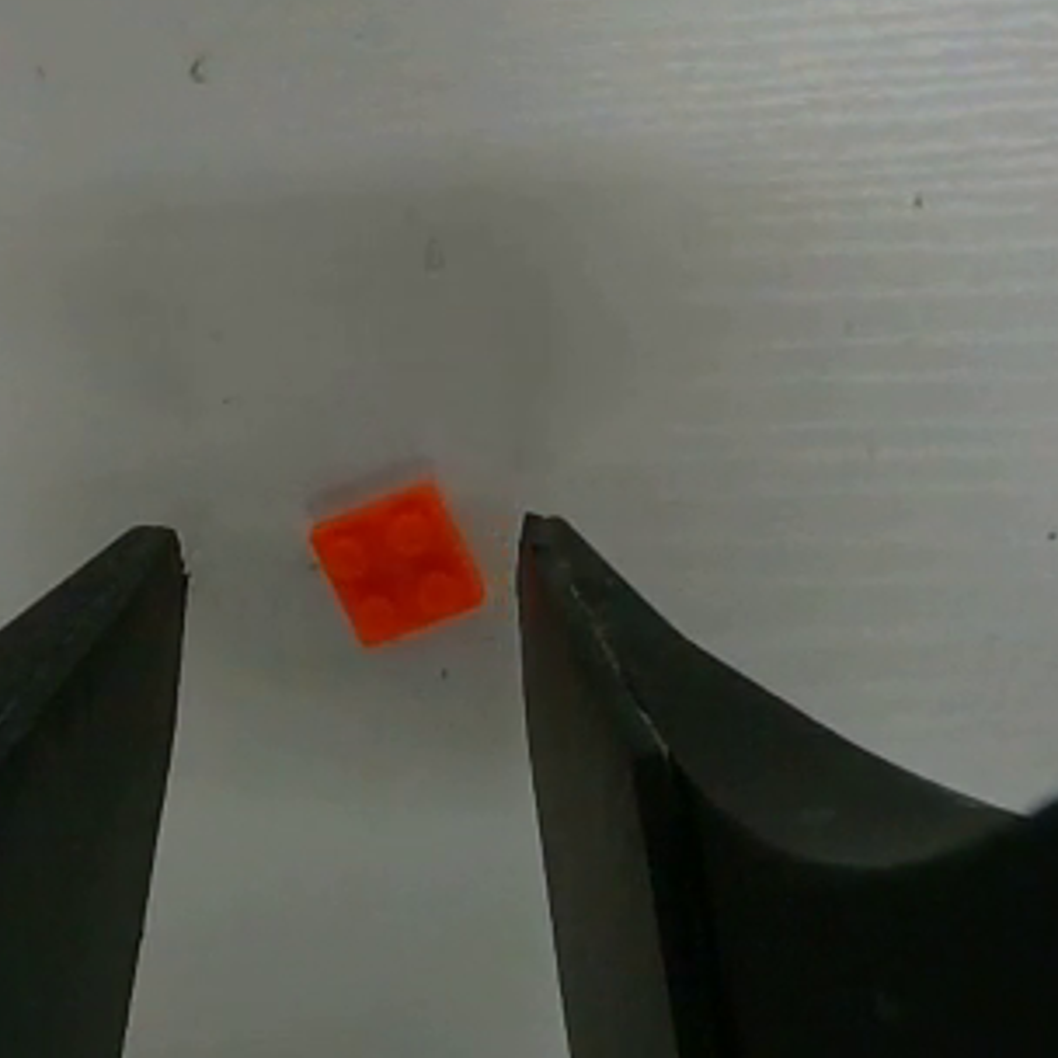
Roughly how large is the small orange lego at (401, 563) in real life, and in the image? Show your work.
Real size: about 1.7 cm
Endpoints: (334, 591), (460, 540)
Size in pixels = sqrt((460 - 334)^2 + (591 - 540)^2) = 136 px
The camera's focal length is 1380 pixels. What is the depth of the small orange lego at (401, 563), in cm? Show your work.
Depth = focal length * real size / size in pixels = 1380 * 1.7 / 136 = 17.2 cm
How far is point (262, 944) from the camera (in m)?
0.183
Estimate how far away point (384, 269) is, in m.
0.156
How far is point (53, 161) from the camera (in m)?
0.158
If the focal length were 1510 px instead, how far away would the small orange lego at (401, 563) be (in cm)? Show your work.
Depth = focal length * real size / size in pixels = 1510 * 1.7 / 136 = 18.9 cm
